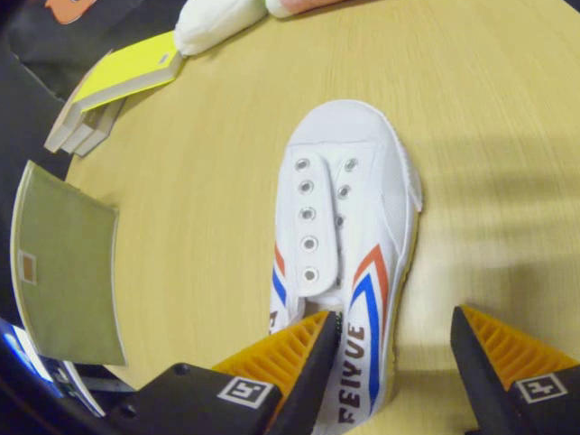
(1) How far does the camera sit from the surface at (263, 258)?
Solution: 21.6 cm.
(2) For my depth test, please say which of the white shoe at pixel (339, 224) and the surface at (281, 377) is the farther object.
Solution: The white shoe at pixel (339, 224).
